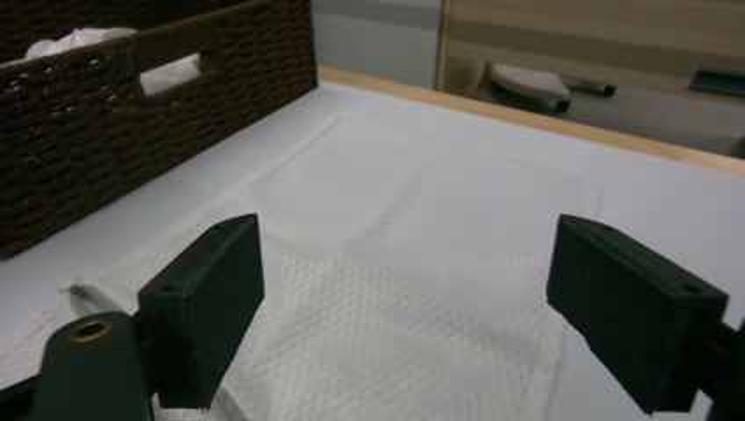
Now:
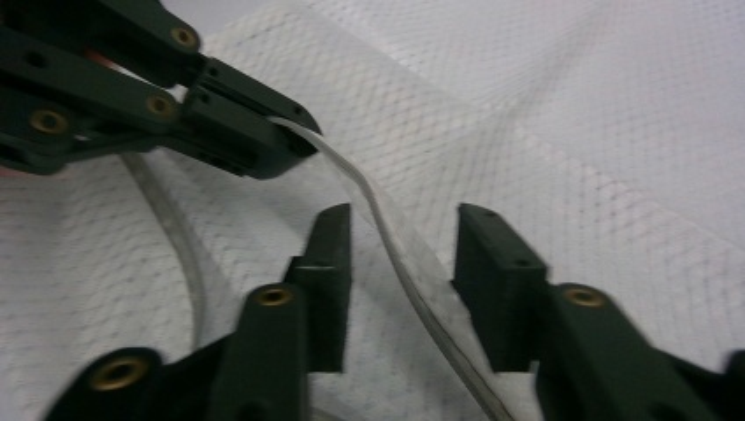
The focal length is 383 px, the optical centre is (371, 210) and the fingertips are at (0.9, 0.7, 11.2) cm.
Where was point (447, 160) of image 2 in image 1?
[305, 304]
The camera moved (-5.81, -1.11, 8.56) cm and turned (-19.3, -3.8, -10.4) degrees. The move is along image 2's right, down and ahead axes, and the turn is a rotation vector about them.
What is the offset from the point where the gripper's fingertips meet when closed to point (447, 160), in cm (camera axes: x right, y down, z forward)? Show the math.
Same point in image 1: (305, 304)
Lens distortion: small
Without the rotation = (305, 304) rotated by (19.3, 3.8, 10.4) degrees = (328, 163)
Disparity in x = 328 - 447 = -119 px
Pixels from centre = 328 - 371 = -43 px
Depth = (focal length · move right - pixels from centre · move ahead) / disparity = (383 · (-5.81) - (-43) · 8.56) / (-119) = (-2225.23 - (-368.08)) / (-119) = -1857.15 / (-119) = 15.6 cm
Right of the camera = (x - centre x) · depth / focal length = (447 - 371) · 15.6 / 383 = 3.1 cm
Down from the camera = (y - centre y) · depth / focal length = (160 - 210) · 15.6 / 383 = -2.0 cm
From the fingertips = (right, down, depth) - fingertips = (3.1, -2.0, 15.6) - (0.9, 0.7, 11.2) = (2.2, -2.7, 4.4) cm
Between the fingers? no
